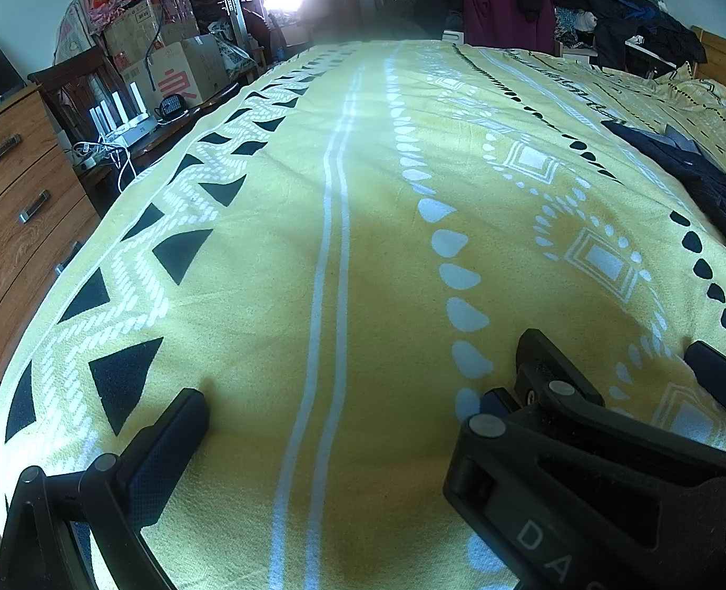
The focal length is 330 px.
Query: Estimate the distance between the camera and the spot at (463, 161). Answer in cm.
Result: Approximately 19.3 centimetres.
Query: Estimate the distance between the camera and the spot at (444, 521). Answer in cm.
Result: Approximately 6.7 centimetres.
Query: Estimate the distance between the camera and the spot at (537, 470). Answer in cm.
Result: Approximately 4.3 centimetres.
Query: Estimate the distance between the camera and the spot at (473, 302). Answer in cm.
Result: Approximately 11.3 centimetres.
Query: Estimate the distance between the camera and the spot at (158, 434). Answer in cm.
Result: Approximately 6.5 centimetres.
Query: Estimate the distance between the camera and the spot at (76, 410). Answer in cm.
Result: Approximately 8.5 centimetres.
Query: Find the depth of the spot at (110, 350). Answer in cm.
Result: Approximately 10.2 centimetres.
Query: How much is the distance from the spot at (463, 161) to the spot at (76, 410)? Answer in cm.
Result: Approximately 24.8 centimetres.
